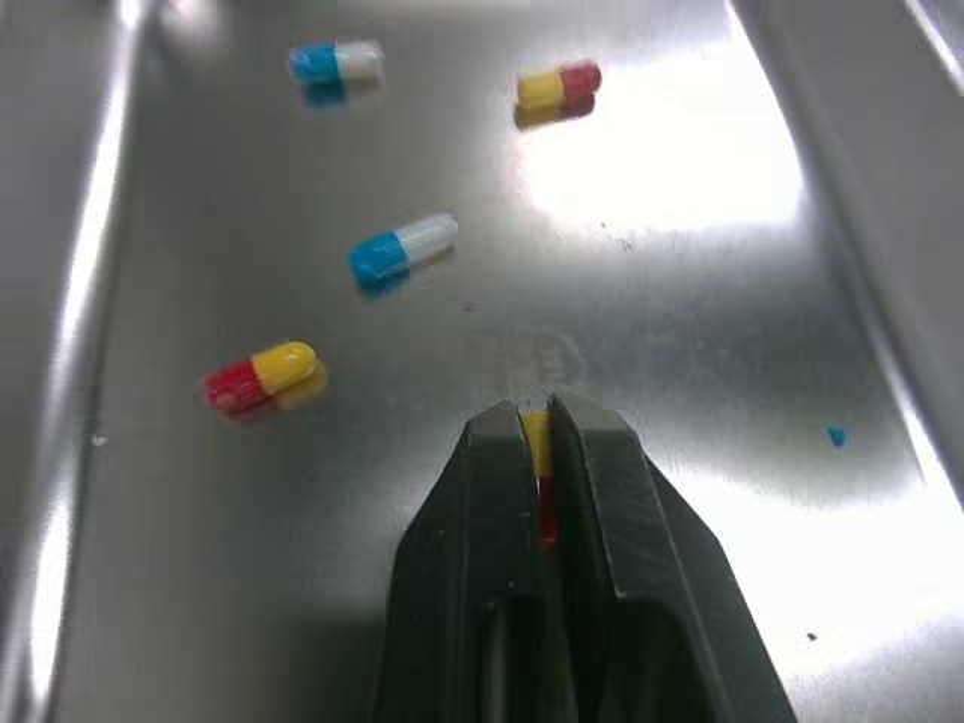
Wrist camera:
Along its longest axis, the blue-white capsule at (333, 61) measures 2.2 centimetres.
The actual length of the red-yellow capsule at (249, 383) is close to 2.0 centimetres.
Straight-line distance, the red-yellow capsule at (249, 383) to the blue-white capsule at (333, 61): 8.3 centimetres.
